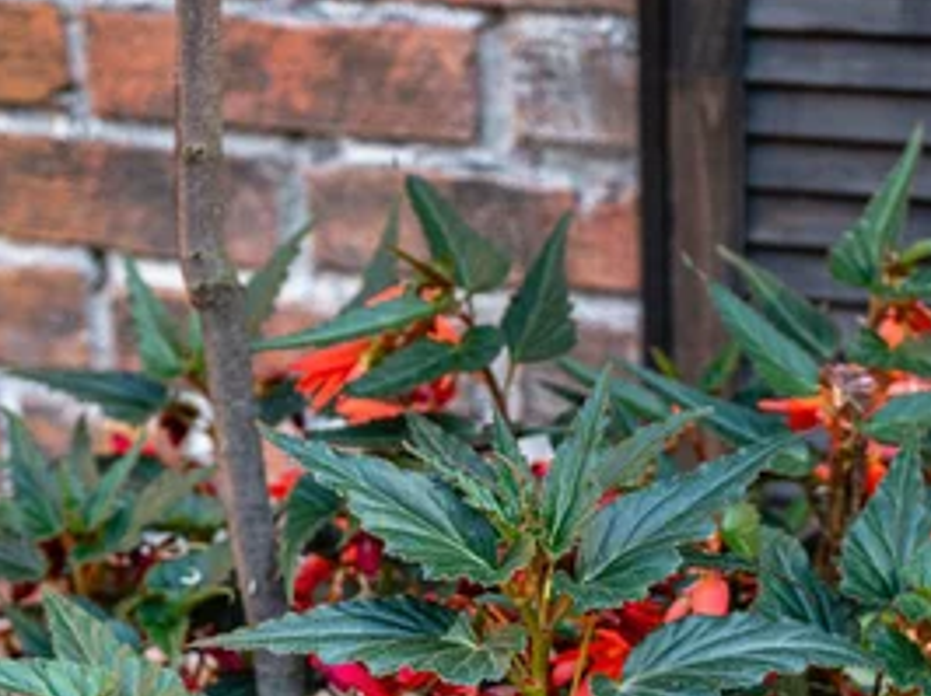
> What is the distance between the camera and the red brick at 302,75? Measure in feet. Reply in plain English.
From the lens, the red brick at 302,75 is about 7.6 feet away.
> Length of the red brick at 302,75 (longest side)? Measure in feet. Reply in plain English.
Measured along its longest side, the red brick at 302,75 is about 0.7 feet.
